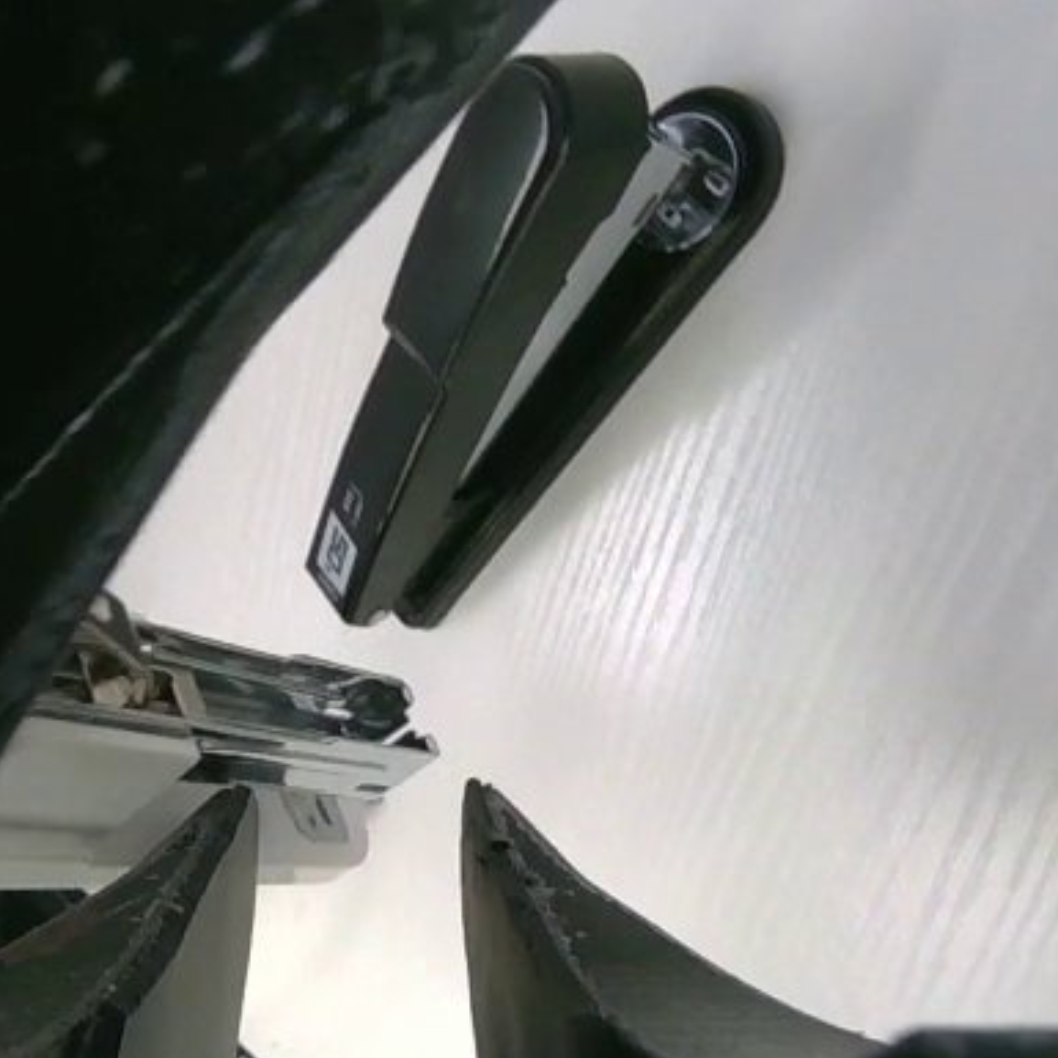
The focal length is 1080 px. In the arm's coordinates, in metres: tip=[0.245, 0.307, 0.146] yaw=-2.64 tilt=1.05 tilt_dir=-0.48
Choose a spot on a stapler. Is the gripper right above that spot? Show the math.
Stapler: pixel (581, 221)
Going straight down, the gripper lands at: (765, 727)
Error right in the picture ≈ -0.015 m
Error up in the picture ≈ 0.103 m
Picture right, in the arm's axes = (cos(yaw), sin(yaw)) = (cos(-2.64), sin(-2.64)) = (-0.877, -0.481)
Picture up, in the arm's axes = (-sin(yaw), cos(yaw)) = (0.481, -0.877)
Move = error right * picture right + error up * picture up = -0.015 * (-0.877, -0.481) + 0.103 * (0.481, -0.877) = (0.063, -0.083) m
Target = tip + move = (0.245, 0.307) + (0.063, -0.083) = (0.308, 0.224) m
Length of the move = sqrt(0.063^2 + (-0.083)^2) = 0.104 m
Lined up (within 0.02 m)? 0.104 >= 0.02, so no
